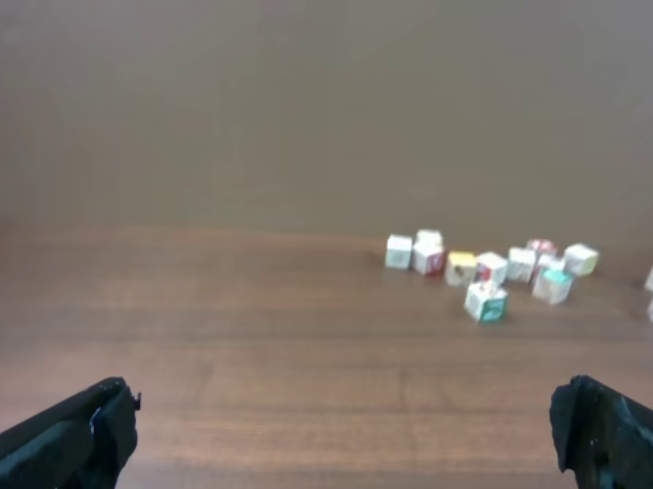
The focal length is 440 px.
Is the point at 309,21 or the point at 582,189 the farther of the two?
the point at 582,189

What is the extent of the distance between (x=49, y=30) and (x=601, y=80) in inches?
26.90

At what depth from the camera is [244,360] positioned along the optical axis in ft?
1.289

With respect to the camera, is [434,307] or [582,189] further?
[582,189]

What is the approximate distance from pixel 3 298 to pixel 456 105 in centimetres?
55.9

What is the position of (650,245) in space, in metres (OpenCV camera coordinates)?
(0.505, 0.001, 0.654)

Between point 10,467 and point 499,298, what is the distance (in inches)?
18.00

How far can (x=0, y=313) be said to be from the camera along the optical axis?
0.437 m

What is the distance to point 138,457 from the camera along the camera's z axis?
0.302 metres

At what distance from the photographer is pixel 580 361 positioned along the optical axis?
0.411 meters

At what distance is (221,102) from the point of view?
0.567 m

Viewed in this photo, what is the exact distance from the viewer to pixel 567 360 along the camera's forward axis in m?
0.413

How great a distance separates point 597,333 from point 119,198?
621mm

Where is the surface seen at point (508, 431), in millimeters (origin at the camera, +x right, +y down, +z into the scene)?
(141, 145, 333)

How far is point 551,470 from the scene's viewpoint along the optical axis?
0.991ft

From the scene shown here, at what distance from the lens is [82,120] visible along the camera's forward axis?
0.578 m

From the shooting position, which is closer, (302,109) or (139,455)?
(139,455)

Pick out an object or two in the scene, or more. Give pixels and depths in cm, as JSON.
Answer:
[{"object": "cubes", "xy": [490, 266], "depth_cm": 52.1}]
